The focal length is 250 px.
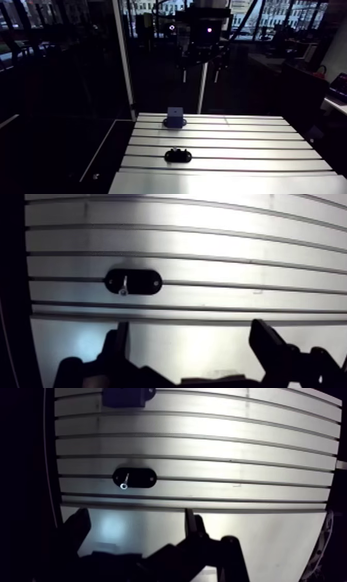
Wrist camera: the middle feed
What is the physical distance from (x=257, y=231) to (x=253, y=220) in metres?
0.02

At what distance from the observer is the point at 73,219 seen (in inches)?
16.19

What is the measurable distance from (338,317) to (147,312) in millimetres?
478

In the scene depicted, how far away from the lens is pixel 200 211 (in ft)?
1.42

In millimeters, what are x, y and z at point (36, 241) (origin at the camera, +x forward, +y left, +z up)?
(414, 255, 95)

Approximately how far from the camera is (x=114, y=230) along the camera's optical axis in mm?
426

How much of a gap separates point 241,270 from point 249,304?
2.93 inches

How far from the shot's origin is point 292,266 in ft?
1.60

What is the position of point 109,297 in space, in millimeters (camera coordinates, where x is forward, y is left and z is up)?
(463, 120, -12)

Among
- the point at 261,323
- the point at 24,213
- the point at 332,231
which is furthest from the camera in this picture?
the point at 332,231

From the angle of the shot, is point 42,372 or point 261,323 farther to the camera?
point 42,372

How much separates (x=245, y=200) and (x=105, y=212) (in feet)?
0.84

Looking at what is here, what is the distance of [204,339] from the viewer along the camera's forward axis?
0.50 metres

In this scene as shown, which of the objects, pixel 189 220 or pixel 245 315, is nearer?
pixel 189 220

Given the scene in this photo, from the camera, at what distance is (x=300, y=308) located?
1.699ft

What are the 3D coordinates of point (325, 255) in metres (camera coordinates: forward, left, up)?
(0.483, -0.343, 0.081)

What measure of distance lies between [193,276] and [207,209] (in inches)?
5.01

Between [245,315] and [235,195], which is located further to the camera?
[245,315]

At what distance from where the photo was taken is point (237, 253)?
0.46 m

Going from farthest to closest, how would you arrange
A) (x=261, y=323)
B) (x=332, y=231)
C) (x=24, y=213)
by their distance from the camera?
(x=332, y=231)
(x=24, y=213)
(x=261, y=323)

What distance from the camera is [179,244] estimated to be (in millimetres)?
447

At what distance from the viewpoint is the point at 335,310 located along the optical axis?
20.96 inches

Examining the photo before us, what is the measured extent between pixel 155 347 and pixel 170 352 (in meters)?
0.03
